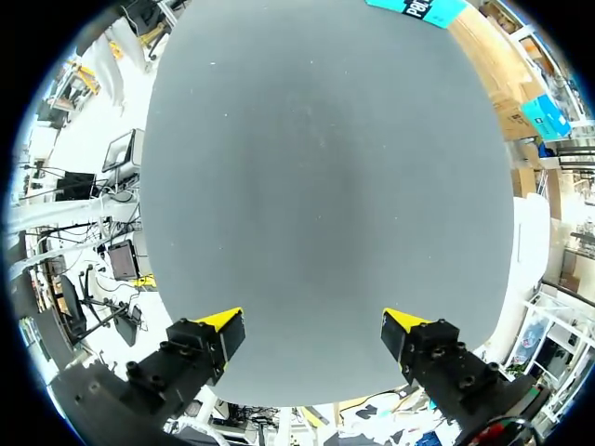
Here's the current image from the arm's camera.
1. how far is the spot at (303, 223) from the spot at (349, 118) in real life
0.149 m
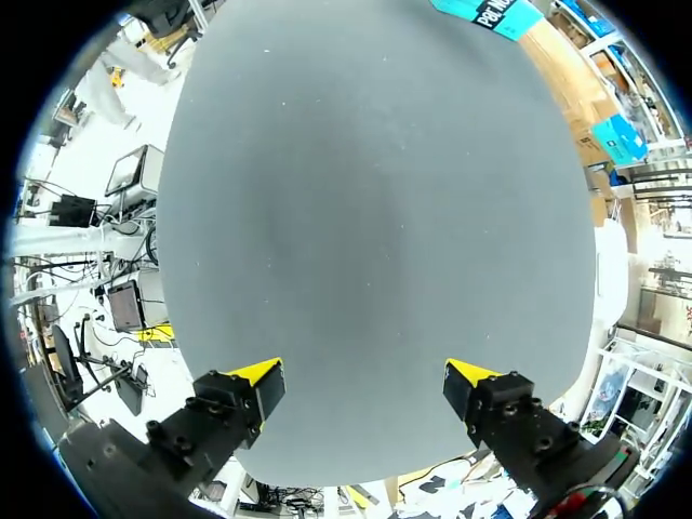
2. how far is the spot at (330, 370) from the spot at (377, 211) in real life
0.164 m
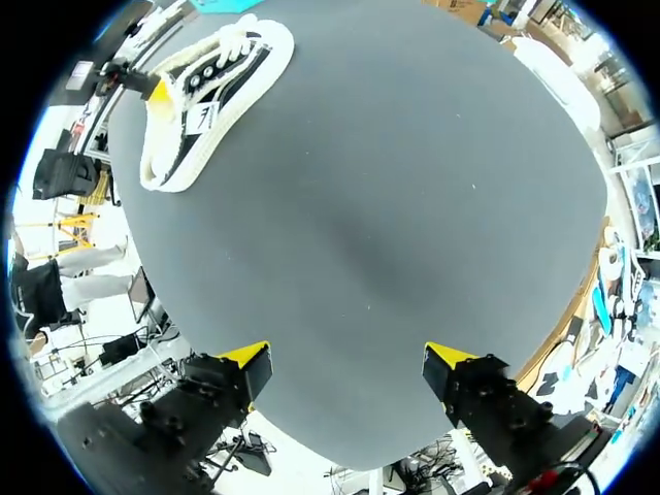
3. how far is the spot at (315, 232) from the spot at (359, 391) in real life
0.168 m
